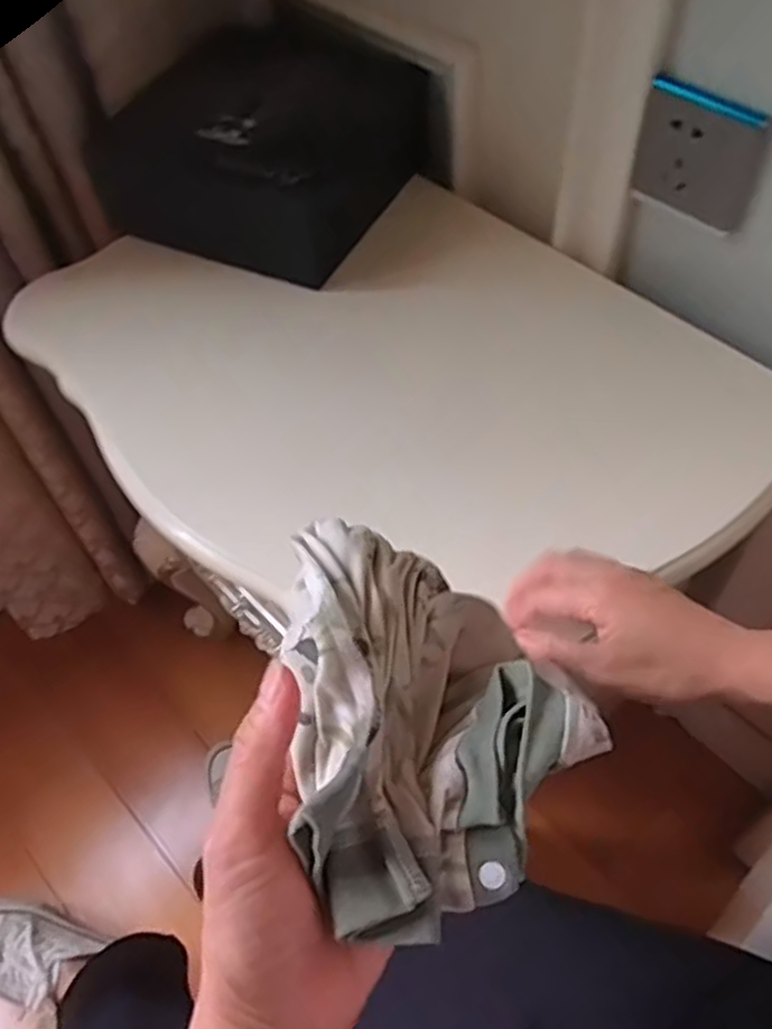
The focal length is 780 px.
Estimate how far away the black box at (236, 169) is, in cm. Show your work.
Opposite edges: (87, 152), (429, 152)
True size ≈ 30.2 cm
Size in pixels = 429 − 87 = 342 px
Distance = focal length × true size ÷ size in pixels = 780 × 30.2 ÷ 342 = 68.9 cm
